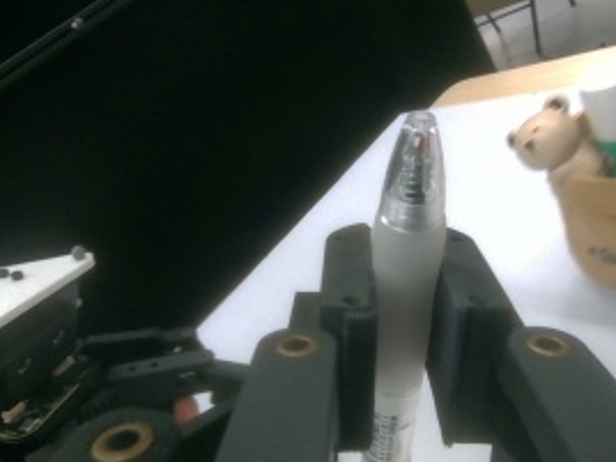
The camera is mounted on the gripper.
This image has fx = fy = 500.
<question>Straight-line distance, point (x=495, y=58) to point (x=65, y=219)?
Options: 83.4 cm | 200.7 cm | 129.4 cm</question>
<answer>200.7 cm</answer>
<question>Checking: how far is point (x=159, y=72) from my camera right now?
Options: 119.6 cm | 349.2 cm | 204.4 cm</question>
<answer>119.6 cm</answer>
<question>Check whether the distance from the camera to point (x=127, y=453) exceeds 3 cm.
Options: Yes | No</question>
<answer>Yes</answer>
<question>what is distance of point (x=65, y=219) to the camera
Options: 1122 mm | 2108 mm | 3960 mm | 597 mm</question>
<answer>1122 mm</answer>
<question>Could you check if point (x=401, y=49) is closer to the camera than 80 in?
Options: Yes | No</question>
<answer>Yes</answer>
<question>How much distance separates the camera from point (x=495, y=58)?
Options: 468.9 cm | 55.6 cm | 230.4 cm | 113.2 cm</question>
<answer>230.4 cm</answer>
